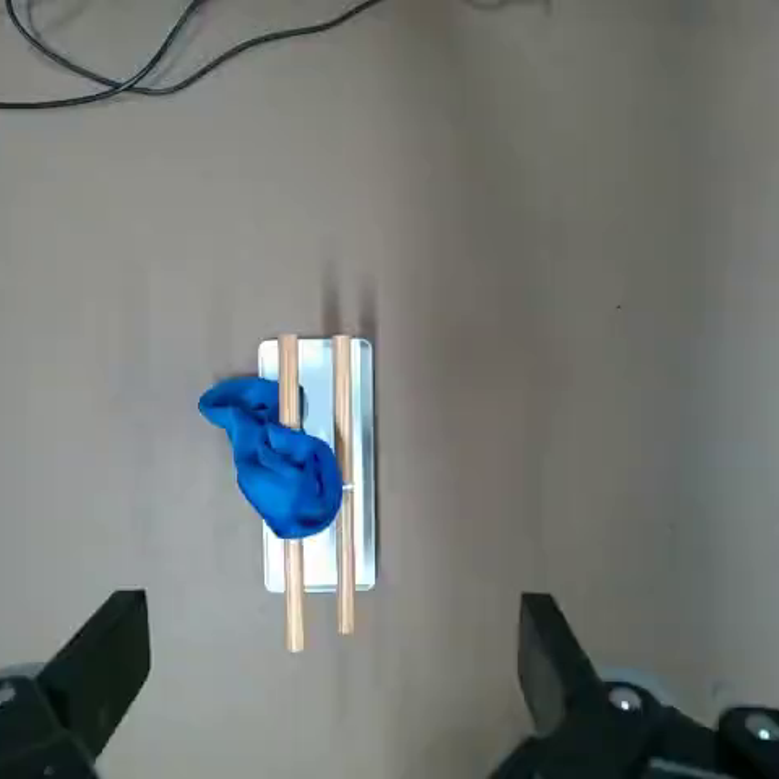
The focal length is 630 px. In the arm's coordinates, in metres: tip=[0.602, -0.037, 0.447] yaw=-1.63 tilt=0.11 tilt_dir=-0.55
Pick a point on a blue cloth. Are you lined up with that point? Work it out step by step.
Blue cloth: pixel (291, 479)
Spot straight below the gripper: (345, 450)
Gap right in the image ≈ -0.038 m
Gap up in the image ≈ -0.015 m
Image right, in the arm's axes = (cos(yaw), sin(yaw)) = (cos(-1.63), sin(-1.63)) = (-0.059, -0.998)
Image up, in the arm's axes = (-sin(yaw), cos(yaw)) = (0.998, -0.059)
Move = gap right * image right + gap up * image up = -0.038 * (-0.059, -0.998) + (-0.015) * (0.998, -0.059) = (-0.013, 0.039) m
Target = tip + move = (0.602, -0.037) + (-0.013, 0.039) = (0.589, 0.002) m
Distance to move = sqrt((-0.013)^2 + 0.039^2) = 0.041 m
Lined up (within 0.02 m)? 0.041 >= 0.02, so no
